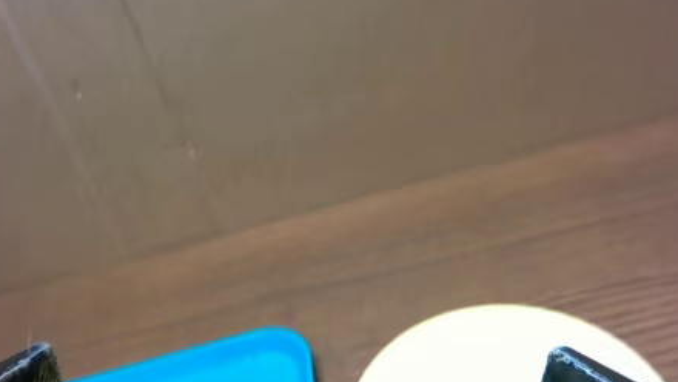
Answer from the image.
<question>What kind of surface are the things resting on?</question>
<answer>They are on a brown surface with a wood grain.</answer>
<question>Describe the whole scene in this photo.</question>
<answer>A brown wood-grain surface runs across the photo, with a plain grey-brown area above it. At the bottom edge, a bright blue object with a rounded corner and a round, cream-white object are both partly in view. Dark gripper tips show in the two lower corners, and the picture is somewhat blurry.</answer>
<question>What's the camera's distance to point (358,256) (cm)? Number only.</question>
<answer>53.3</answer>
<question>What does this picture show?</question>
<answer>It shows a blurry close view of a brown wood-grain surface with part of a bright blue object and part of a round, whitish object at the bottom, between two dark gripper tips.</answer>
